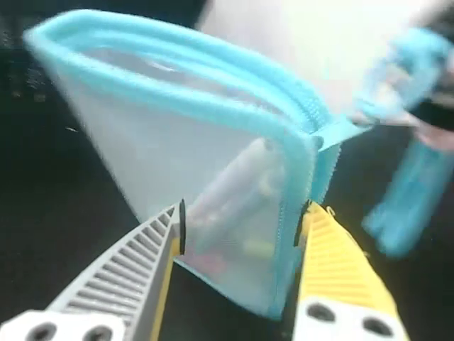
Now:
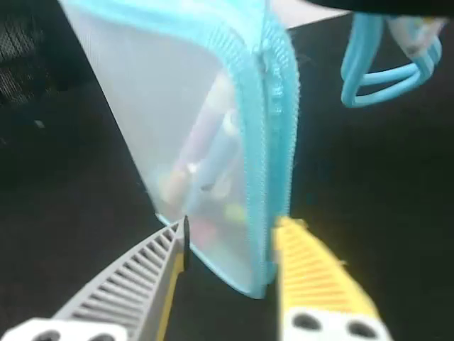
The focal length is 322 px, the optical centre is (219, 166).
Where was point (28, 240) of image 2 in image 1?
[31, 264]
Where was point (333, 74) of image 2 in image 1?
[367, 195]
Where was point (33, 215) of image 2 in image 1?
[46, 239]
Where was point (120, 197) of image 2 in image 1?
hidden
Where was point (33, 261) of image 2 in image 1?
[29, 289]
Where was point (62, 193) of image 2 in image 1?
[81, 226]
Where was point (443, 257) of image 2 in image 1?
out of view
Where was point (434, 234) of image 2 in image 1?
out of view
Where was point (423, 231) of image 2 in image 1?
out of view
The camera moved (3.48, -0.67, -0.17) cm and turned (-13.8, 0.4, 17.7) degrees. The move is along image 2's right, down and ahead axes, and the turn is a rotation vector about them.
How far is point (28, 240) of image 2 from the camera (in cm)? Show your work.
In image 1: (31, 264)
Lens distortion: small
With the camera's turn undone = (31, 264) rotated by (13.8, -0.4, -17.7) degrees = (65, 234)
Parallax in x = 65 - 28 = 37 px
Pixels from centre = 65 - 219 = -154 px
Depth = (focal length * move right - pixels from centre * move ahead) / parallax = (322 * 3.48 - (-154) * (-0.17)) / 37 = (1120.56 - 26.18) / 37 = 1094.38 / 37 = 29.6 cm
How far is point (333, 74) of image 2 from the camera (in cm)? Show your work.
In image 1: (367, 195)
Lens distortion: small
With the camera's turn undone = (367, 195) rotated by (13.8, -0.4, -17.7) degrees = (358, 71)
Parallax in x = 358 - 333 = 25 px
Pixels from centre = 358 - 219 = 139 px
Depth = (focal length * move right - pixels from centre * move ahead) / parallax = (322 * 3.48 - 139 * (-0.17)) / 25 = (1120.56 - (-23.63)) / 25 = 1144.19 / 25 = 45.8 cm
